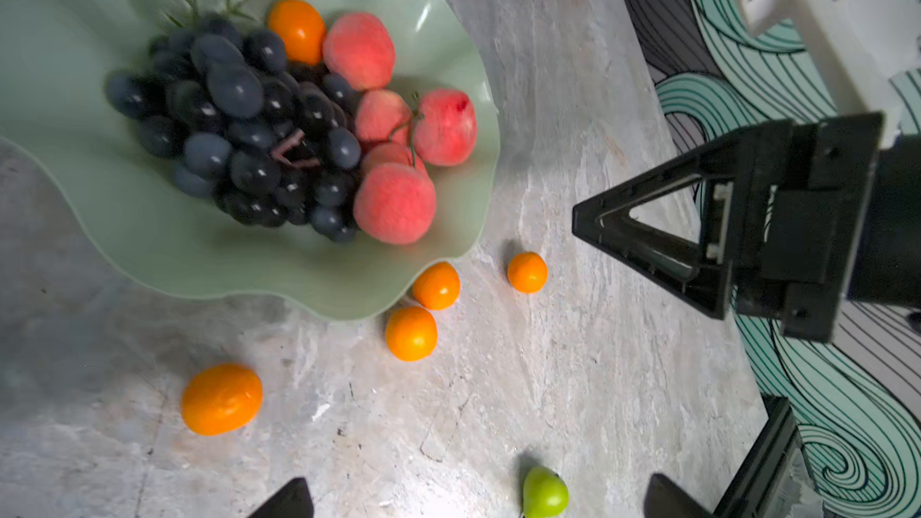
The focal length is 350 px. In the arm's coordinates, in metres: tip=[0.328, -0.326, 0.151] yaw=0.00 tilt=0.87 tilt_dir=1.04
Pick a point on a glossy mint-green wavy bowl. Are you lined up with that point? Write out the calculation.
Glossy mint-green wavy bowl: at (72, 23)
Where the gripper would land, going straight down: (353, 436)
Error right in the image ≈ -0.136 m
Error up in the image ≈ 0.162 m
Image right, in the arm's axes = (cos(yaw), sin(yaw)) = (cos(0.00), sin(0.00)) = (1.000, 0.000)
Image up, in the arm's axes = (-sin(yaw), cos(yaw)) = (0.000, 1.000)
Move = error right * image right + error up * image up = -0.136 * (1.000, 0.000) + 0.162 * (0.000, 1.000) = (-0.136, 0.162) m
Target = tip + move = (0.328, -0.326) + (-0.136, 0.162) = (0.192, -0.164) m
Length of the move = sqrt((-0.136)^2 + 0.162^2) = 0.212 m
Lined up (within 0.02 m)? 0.212 >= 0.02, so no
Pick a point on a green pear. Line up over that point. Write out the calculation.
Green pear: at (544, 489)
Where the gripper would land, going straight down: (353, 436)
Error right in the image ≈ 0.129 m
Error up in the image ≈ -0.039 m
Image right, in the arm's axes = (cos(yaw), sin(yaw)) = (cos(0.00), sin(0.00)) = (1.000, 0.000)
Image up, in the arm's axes = (-sin(yaw), cos(yaw)) = (0.000, 1.000)
Move = error right * image right + error up * image up = 0.129 * (1.000, 0.000) + (-0.039) * (0.000, 1.000) = (0.129, -0.039) m
Target = tip + move = (0.328, -0.326) + (0.129, -0.039) = (0.457, -0.365) m
Length of the move = sqrt(0.129^2 + (-0.039)^2) = 0.135 m
Lined up before moving (within 0.02 m)? 0.135 >= 0.02, so no
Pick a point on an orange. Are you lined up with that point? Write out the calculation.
Orange: at (221, 398)
Where the gripper would land, going straight down: (353, 436)
Error right in the image ≈ -0.066 m
Error up in the image ≈ 0.022 m
Image right, in the arm's axes = (cos(yaw), sin(yaw)) = (cos(0.00), sin(0.00)) = (1.000, 0.000)
Image up, in the arm's axes = (-sin(yaw), cos(yaw)) = (0.000, 1.000)
Move = error right * image right + error up * image up = -0.066 * (1.000, 0.000) + 0.022 * (0.000, 1.000) = (-0.066, 0.022) m
Target = tip + move = (0.328, -0.326) + (-0.066, 0.022) = (0.262, -0.304) m
Length of the move = sqrt((-0.066)^2 + 0.022^2) = 0.070 m
Lined up (within 0.02 m)? 0.070 >= 0.02, so no
